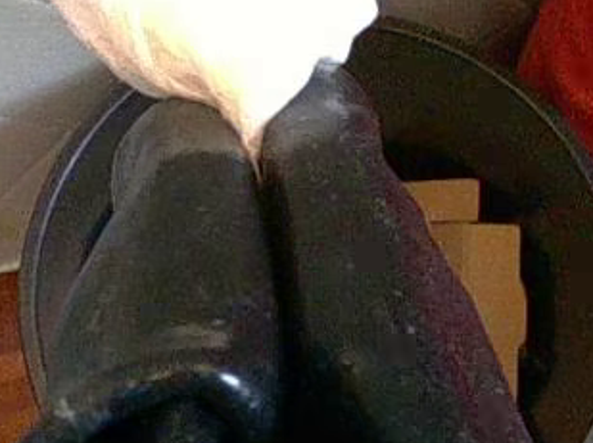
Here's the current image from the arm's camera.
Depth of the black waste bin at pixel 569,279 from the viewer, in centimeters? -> It's about 41.2 cm away.
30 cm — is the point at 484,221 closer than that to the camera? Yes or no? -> no
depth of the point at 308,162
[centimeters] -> I'd estimate 7.2 cm.
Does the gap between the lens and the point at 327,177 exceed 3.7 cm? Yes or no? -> yes
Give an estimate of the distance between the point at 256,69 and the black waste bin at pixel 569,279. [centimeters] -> About 36.5 cm, straight-line.
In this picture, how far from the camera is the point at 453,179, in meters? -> Its depth is about 0.466 m.
